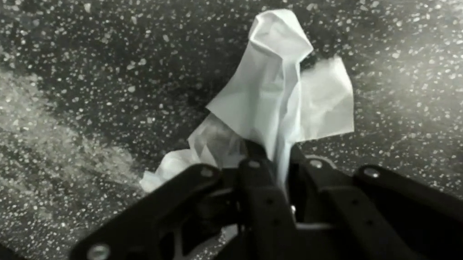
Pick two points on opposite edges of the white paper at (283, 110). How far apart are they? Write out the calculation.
Real size: about 6.5 cm
Edge pixels: (229, 80), (329, 135)
Apparent size = sqrt((329 - 229)^2 + (135 - 80)^2) = 114 px
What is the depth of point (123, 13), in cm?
17.6
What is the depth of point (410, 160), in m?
0.19
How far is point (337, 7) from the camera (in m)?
0.17
